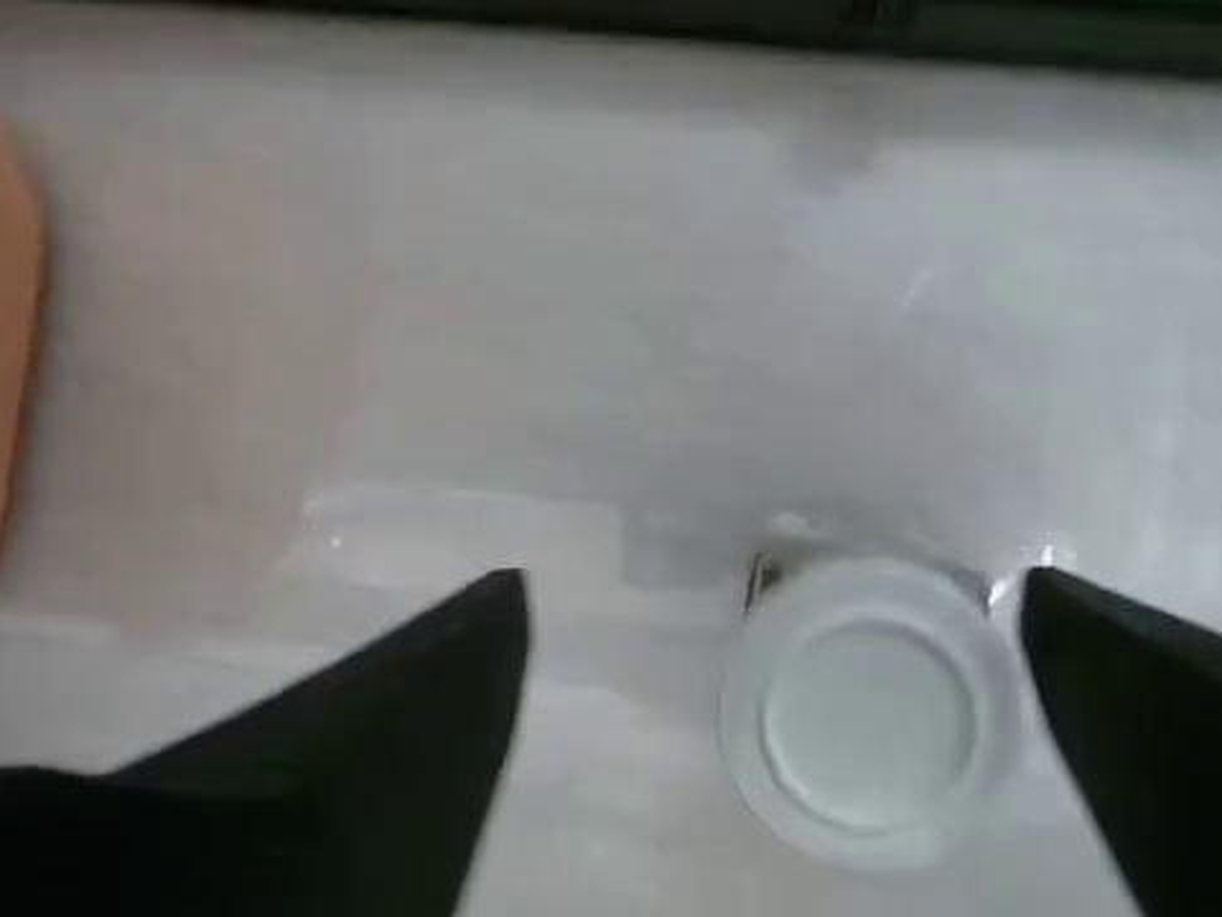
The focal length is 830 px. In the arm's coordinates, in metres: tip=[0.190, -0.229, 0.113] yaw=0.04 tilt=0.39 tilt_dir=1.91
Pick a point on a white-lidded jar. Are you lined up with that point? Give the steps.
White-lidded jar: at (866, 727)
Spot straight below the gripper: (777, 584)
Offset right in the picture ≈ 0.014 m
Offset up in the picture ≈ -0.023 m
Picture right, in the arm's axes = (cos(yaw), sin(yaw)) = (cos(0.04), sin(0.04)) = (0.999, 0.040)
Picture up, in the arm's axes = (-sin(yaw), cos(yaw)) = (-0.040, 0.999)
Move = offset right × picture right + offset up × picture up = 0.014 × (0.999, 0.040) + (-0.023) × (-0.040, 0.999) = (0.015, -0.022) m
Target = tip + move = (0.190, -0.229) + (0.015, -0.022) = (0.205, -0.251) m
Length of the move = √(0.015² + (-0.022)²) = 0.027 m
Lined up (within 0.02 m)? 0.027 ≥ 0.02, so no
